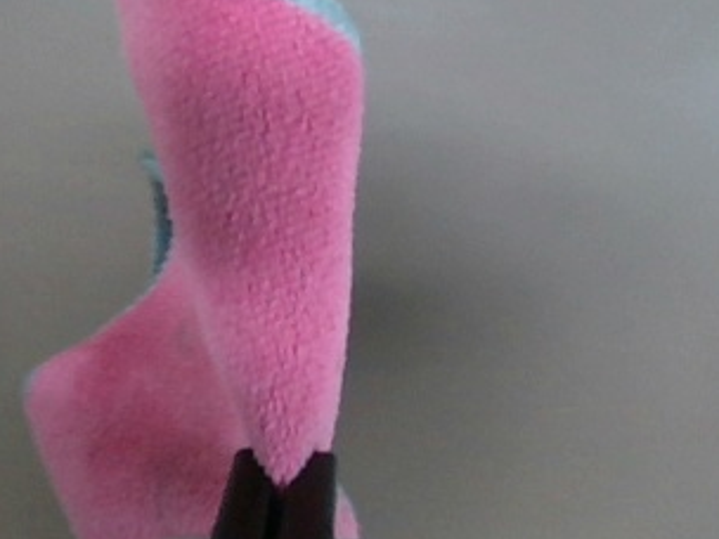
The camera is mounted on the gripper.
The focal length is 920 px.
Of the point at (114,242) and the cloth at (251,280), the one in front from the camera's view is the cloth at (251,280).
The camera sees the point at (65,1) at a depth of 40.4 cm.
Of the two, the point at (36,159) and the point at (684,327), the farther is the point at (684,327).
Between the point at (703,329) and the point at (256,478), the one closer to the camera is the point at (256,478).
